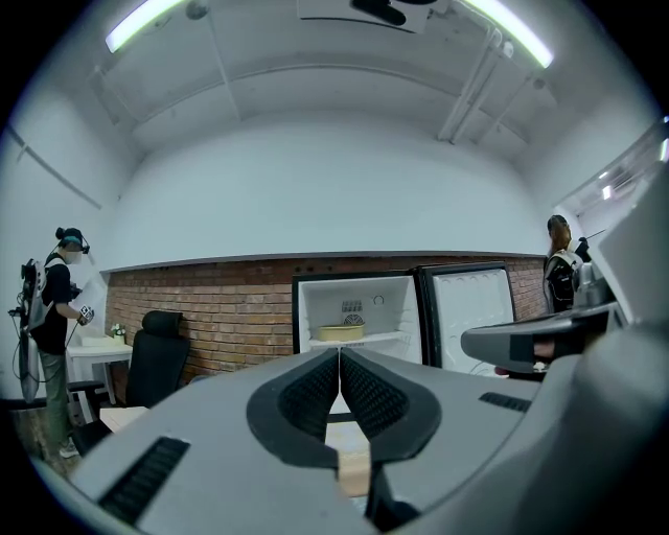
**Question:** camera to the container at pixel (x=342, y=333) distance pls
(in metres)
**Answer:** About 0.526 m

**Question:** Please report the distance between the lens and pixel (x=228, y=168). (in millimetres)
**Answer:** About 980 mm

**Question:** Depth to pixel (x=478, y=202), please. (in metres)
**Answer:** About 1.072 m

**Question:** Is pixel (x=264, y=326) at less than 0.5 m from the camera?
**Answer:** No

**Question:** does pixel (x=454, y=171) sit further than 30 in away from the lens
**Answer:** Yes

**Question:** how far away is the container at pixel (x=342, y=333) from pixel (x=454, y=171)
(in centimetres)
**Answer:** About 169.0 cm

